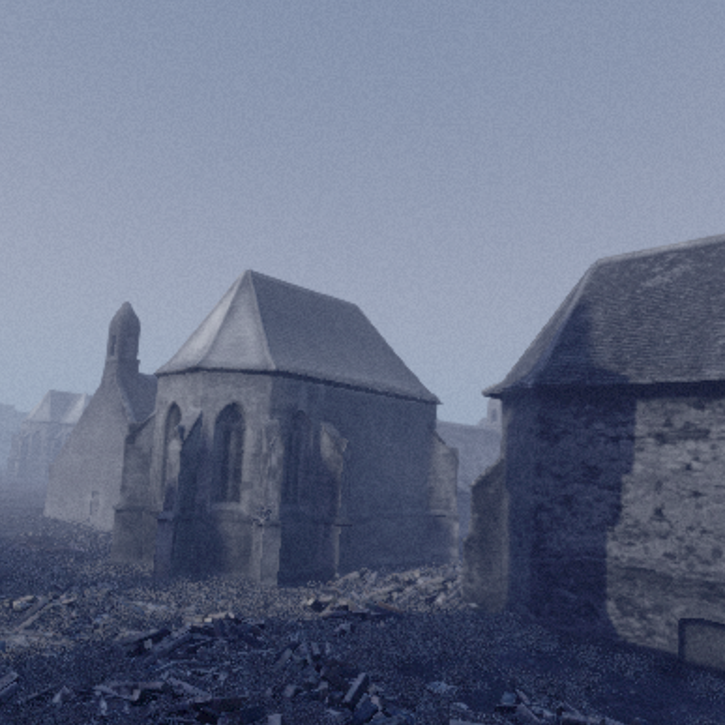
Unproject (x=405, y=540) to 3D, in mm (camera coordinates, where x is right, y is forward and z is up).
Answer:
(1809, 26180, -7900)

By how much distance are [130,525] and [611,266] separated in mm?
19195

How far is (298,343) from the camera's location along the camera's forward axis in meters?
24.0

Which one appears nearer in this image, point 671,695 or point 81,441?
point 671,695

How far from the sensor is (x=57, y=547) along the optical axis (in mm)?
23329

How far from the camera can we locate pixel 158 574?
62.6 feet

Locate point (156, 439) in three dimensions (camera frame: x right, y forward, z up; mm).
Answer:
(-7949, 22325, -3004)

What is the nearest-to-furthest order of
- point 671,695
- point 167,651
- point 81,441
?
point 167,651 < point 671,695 < point 81,441

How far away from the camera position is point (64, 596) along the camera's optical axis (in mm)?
15316

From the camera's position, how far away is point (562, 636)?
53.1ft

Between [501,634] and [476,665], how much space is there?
3.00 meters

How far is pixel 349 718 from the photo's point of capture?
10.1m

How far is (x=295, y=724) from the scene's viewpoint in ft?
29.9

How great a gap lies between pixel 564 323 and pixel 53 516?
3238cm

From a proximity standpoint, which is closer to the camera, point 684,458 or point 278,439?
point 684,458

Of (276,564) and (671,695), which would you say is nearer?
(671,695)

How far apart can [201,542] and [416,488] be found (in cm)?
1066

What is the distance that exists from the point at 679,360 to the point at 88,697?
15.0 m

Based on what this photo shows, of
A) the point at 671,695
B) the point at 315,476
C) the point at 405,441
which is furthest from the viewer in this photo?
the point at 405,441

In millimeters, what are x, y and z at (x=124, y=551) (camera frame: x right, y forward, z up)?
(-8953, 21532, -7139)

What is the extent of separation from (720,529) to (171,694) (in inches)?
492

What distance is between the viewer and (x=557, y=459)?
17.1m

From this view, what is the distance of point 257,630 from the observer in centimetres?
1376
